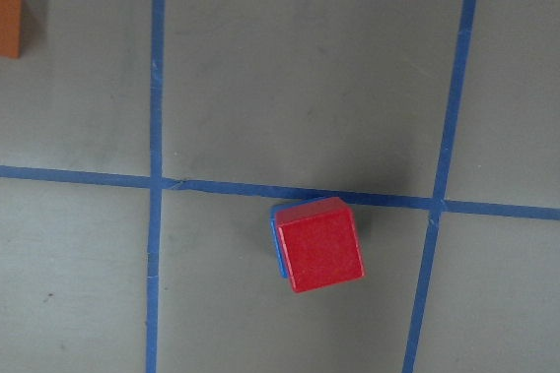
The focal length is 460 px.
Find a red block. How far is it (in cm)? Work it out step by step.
Position in the image: (317, 236)
Edge pixels: (282, 252), (356, 235)
Span in the image = √((356 − 282)² + (252 − 235)²) = 76 px
Actual span ≈ 4.9 cm
Distance from the camera = focal length × actual span / span in the image = 460 × 4.9 / 76 = 29.7 cm
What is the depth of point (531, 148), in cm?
37.2
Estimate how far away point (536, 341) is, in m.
0.412
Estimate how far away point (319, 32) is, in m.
0.356
